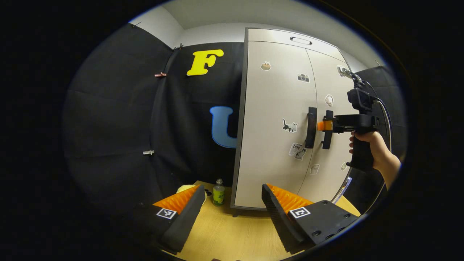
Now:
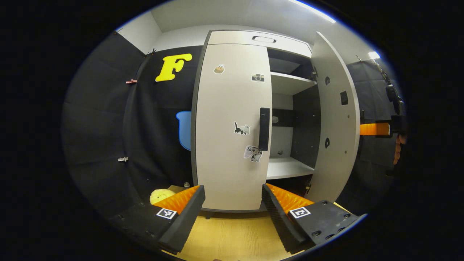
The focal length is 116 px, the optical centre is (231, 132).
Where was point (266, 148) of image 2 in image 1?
[311, 146]
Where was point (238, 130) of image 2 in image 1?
[286, 127]
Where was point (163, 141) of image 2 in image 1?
[194, 136]
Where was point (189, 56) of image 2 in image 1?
[220, 51]
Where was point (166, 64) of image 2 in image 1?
[197, 59]
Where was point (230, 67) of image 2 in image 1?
[275, 65]
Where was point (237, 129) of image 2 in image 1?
[285, 126]
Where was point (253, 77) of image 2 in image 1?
[298, 77]
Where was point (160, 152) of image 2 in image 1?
[190, 147]
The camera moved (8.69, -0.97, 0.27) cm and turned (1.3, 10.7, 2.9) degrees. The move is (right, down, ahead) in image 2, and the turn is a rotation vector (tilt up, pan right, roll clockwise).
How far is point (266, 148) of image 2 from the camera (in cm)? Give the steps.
Match in image 1: (311, 146)
Lens distortion: too large to triangulate
Depth ≈ 34.1 cm
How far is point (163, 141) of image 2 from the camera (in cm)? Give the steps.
Match in image 1: (194, 136)
Lens distortion: too large to triangulate
Depth ≈ 74.2 cm
